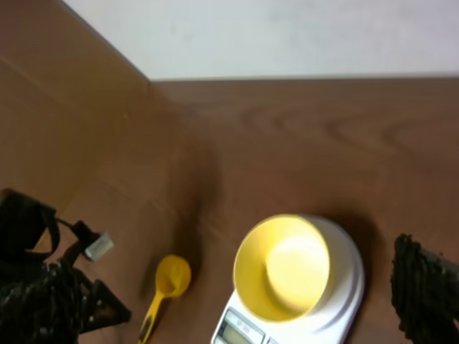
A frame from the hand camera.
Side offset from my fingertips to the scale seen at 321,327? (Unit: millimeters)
Around 106 mm to the right.
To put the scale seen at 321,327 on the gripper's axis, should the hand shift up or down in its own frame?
Shift down.
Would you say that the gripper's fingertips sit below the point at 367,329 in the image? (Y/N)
N.
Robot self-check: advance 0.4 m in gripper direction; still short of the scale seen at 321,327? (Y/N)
N
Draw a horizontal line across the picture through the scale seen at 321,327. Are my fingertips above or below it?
In the picture, the fingertips are above the scale seen at 321,327.
